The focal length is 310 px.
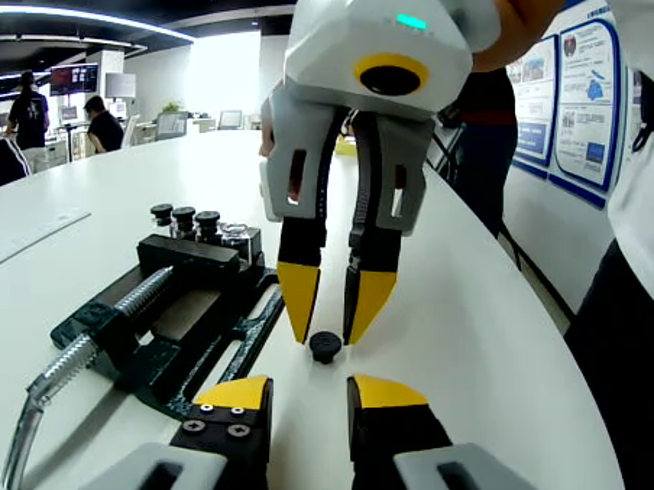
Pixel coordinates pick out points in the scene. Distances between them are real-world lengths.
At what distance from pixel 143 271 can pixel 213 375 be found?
98 mm

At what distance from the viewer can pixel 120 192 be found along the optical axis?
0.444 metres

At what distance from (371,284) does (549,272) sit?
2266 mm

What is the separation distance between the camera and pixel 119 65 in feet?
14.463

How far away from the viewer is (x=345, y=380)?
15.8 cm

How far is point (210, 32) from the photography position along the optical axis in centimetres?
450.5

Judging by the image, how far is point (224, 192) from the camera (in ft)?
1.548

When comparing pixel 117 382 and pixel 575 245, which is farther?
pixel 575 245

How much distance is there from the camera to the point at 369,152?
0.155 m

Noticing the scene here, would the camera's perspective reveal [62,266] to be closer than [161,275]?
No

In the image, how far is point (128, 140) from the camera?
2.143 m

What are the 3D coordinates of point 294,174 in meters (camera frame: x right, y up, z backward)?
(-0.016, 0.035, -0.148)

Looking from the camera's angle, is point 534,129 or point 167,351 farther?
point 534,129

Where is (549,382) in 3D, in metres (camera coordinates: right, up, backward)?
(0.150, -0.093, -0.149)

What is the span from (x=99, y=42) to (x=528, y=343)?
667.8 centimetres

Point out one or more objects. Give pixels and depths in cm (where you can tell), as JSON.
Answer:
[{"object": "person", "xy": [637, 148]}, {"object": "stopper", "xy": [326, 347], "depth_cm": 16.4}, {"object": "long ruler", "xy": [2, 256]}, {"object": "vise", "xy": [161, 307], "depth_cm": 16.2}]

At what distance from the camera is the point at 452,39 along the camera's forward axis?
8.1cm

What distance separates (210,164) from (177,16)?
5218mm
